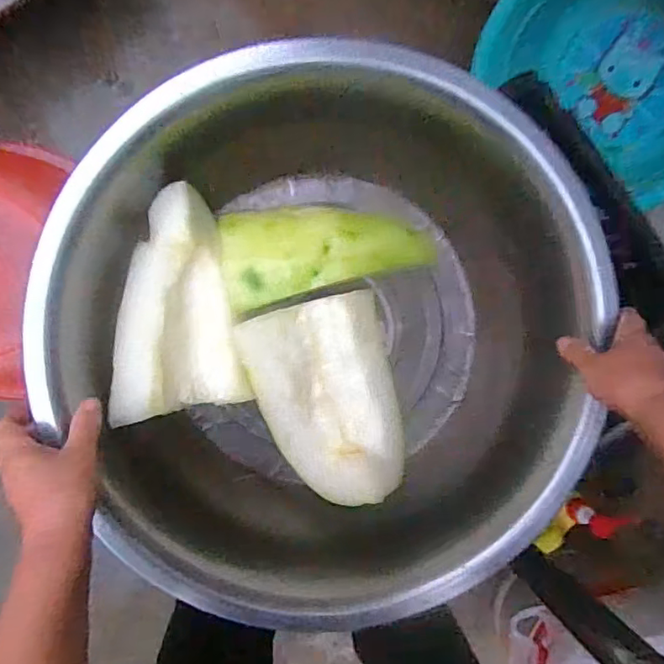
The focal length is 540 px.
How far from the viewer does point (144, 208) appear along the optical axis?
496 millimetres

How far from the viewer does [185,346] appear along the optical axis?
517 mm

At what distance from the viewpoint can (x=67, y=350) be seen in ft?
1.489

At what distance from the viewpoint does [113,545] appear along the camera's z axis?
17.50 inches

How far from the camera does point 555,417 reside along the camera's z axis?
52.6cm

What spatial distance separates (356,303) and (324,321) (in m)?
0.039

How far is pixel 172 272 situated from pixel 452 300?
300 mm

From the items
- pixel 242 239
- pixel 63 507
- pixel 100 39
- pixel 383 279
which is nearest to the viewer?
pixel 63 507

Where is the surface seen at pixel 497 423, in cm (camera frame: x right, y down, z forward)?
(17.0, 9.4, 56.0)

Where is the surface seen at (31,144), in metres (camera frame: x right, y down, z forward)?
(-0.439, -0.275, 0.795)

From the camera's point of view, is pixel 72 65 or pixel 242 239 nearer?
pixel 242 239

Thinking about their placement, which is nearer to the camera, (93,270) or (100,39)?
(93,270)

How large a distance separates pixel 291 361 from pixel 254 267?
0.322 feet

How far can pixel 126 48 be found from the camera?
79.3 centimetres

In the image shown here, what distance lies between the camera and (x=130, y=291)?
0.506 meters

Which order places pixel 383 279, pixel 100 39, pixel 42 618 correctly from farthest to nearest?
pixel 100 39, pixel 383 279, pixel 42 618

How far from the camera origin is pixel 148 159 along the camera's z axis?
462mm

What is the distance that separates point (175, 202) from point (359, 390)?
0.253m

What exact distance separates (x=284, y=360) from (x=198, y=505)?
16.0 centimetres

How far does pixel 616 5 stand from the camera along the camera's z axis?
0.731 meters

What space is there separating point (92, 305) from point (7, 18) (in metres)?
0.495

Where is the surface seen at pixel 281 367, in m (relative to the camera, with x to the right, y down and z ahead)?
(-0.049, 0.035, 0.533)

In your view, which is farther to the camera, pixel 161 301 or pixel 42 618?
pixel 161 301
